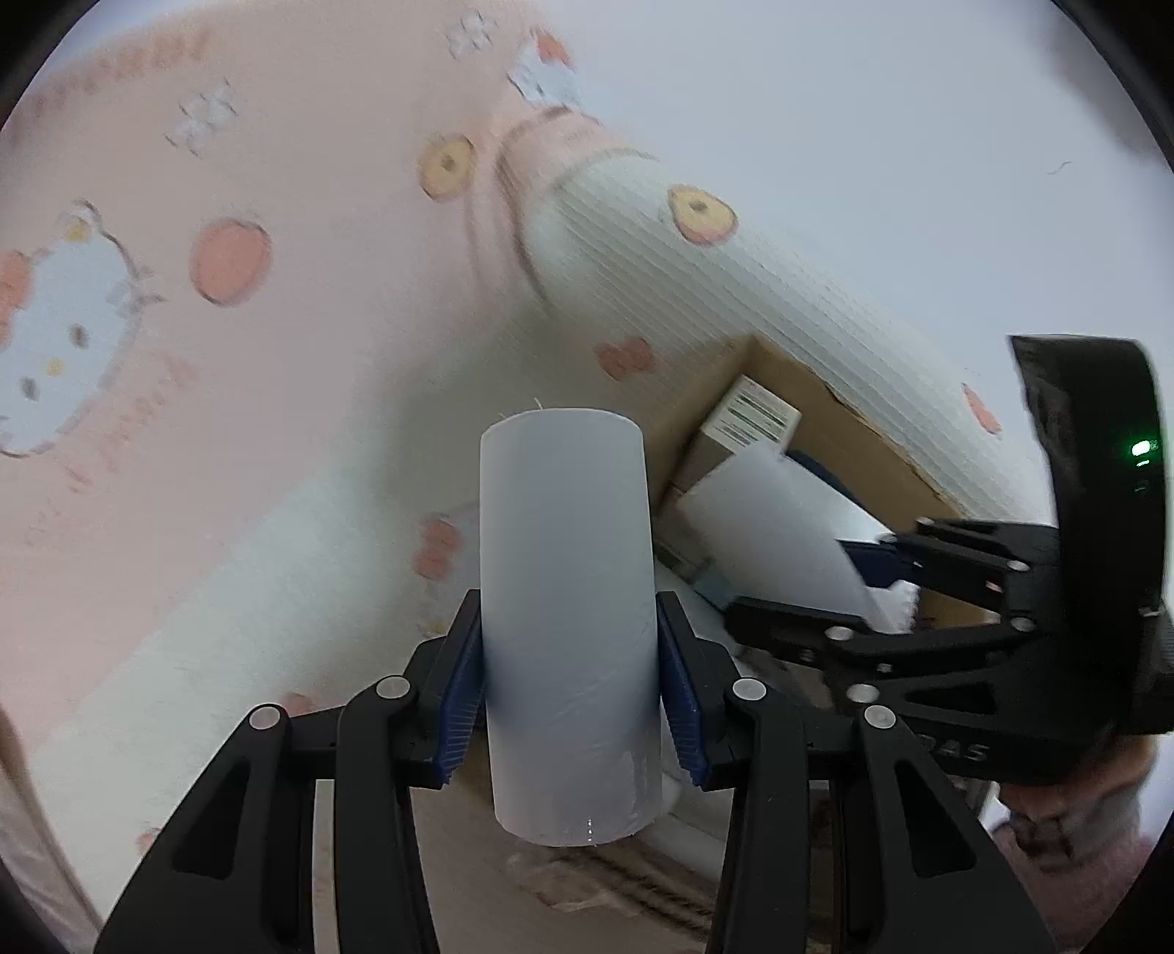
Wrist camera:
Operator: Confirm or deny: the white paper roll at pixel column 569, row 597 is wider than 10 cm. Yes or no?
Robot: No
